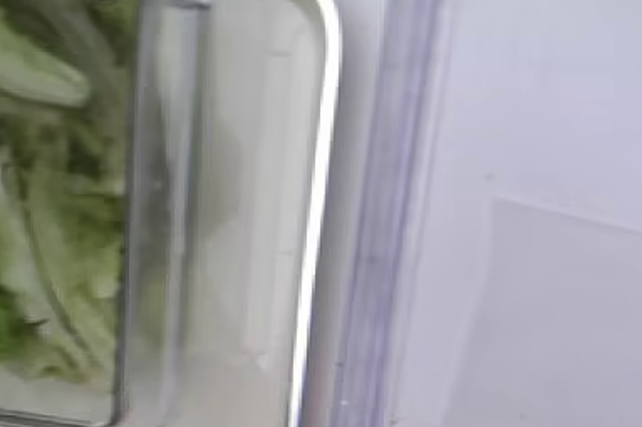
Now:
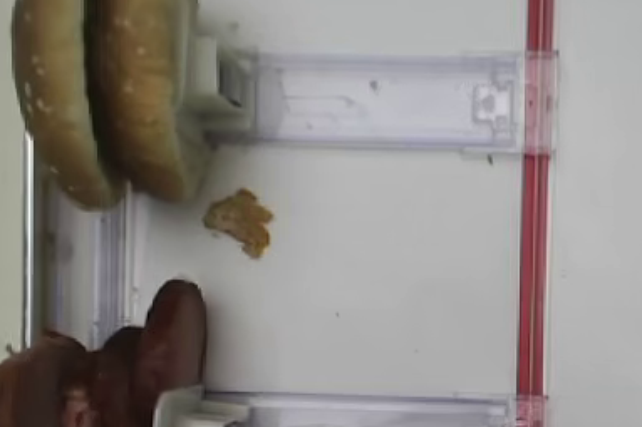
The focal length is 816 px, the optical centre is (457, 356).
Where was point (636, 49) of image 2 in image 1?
out of view
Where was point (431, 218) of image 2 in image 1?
out of view
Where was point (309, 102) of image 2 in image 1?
out of view
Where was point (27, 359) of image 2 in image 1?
out of view
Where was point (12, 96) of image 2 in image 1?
out of view
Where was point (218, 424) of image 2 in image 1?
out of view
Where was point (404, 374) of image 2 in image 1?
out of view
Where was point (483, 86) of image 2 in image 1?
out of view
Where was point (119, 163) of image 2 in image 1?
out of view
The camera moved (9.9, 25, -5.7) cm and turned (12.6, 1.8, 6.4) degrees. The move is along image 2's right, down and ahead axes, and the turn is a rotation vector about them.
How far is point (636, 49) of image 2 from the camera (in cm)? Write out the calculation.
Same point in image 1: out of view, so can't triangulate
Depth by eye ~ 31.5 cm
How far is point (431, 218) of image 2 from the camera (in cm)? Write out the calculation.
Same point in image 1: out of view, so can't triangulate
Depth by eye ~ 31.8 cm
